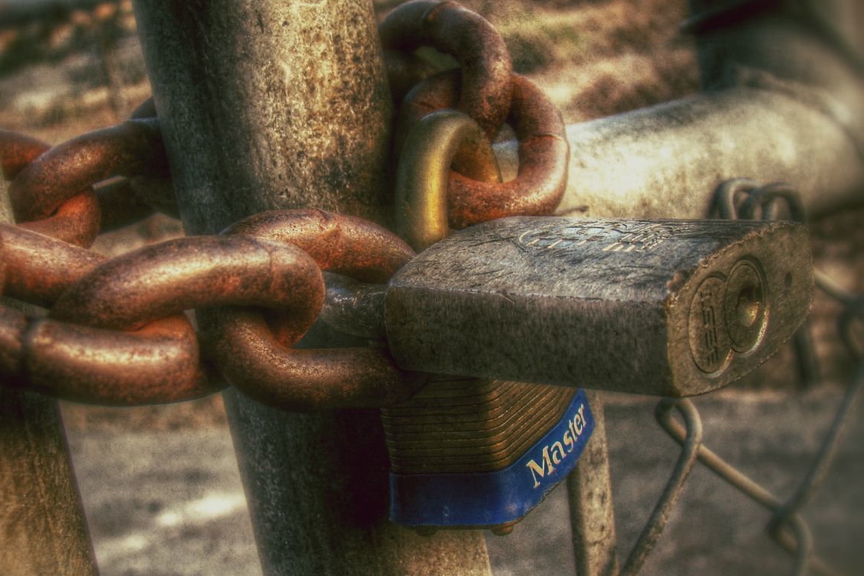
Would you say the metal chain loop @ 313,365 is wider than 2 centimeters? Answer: yes
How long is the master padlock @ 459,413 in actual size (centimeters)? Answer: 6.7 centimeters
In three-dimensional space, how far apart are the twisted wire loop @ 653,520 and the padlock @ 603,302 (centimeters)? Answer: 8.8 centimeters
